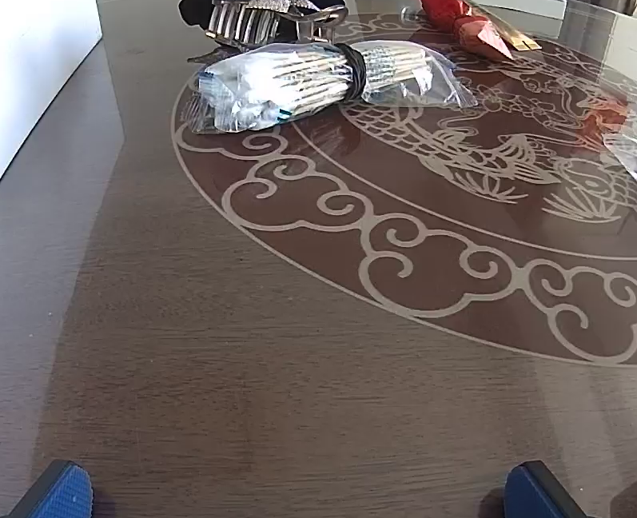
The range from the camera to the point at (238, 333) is 144 mm.
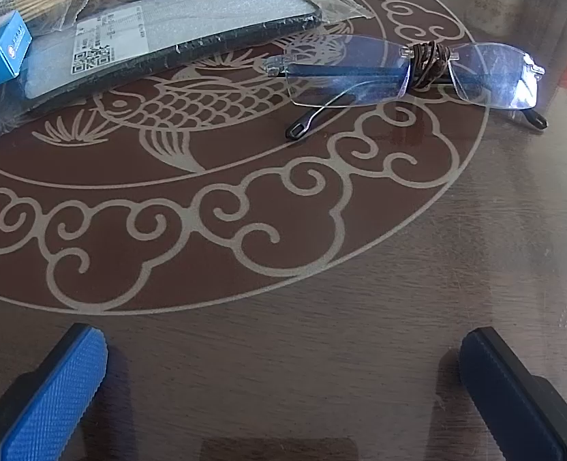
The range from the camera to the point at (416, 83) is 171 mm.
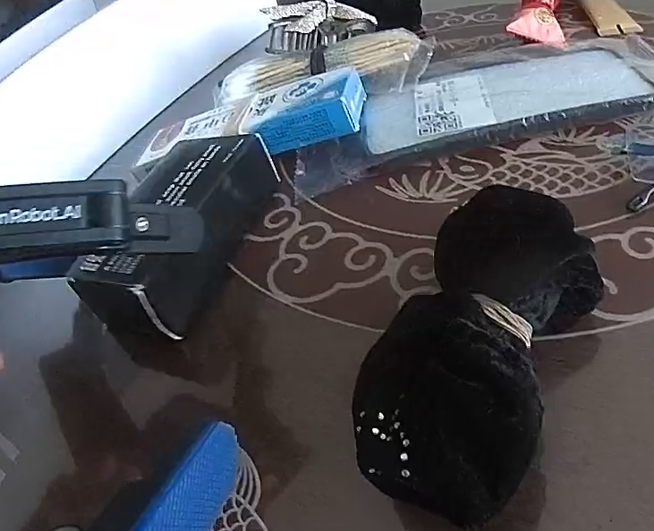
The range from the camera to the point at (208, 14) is 449 mm.
